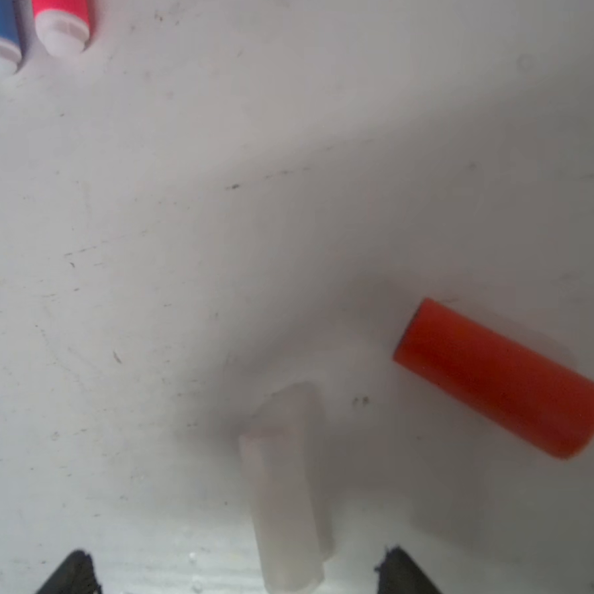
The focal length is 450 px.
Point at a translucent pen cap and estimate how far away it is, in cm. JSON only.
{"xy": [285, 498], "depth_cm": 11.9}
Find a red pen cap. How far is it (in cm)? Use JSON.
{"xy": [499, 377], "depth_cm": 9.1}
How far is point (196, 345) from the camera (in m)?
0.126
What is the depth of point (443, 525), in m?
0.107
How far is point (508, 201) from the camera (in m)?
0.102
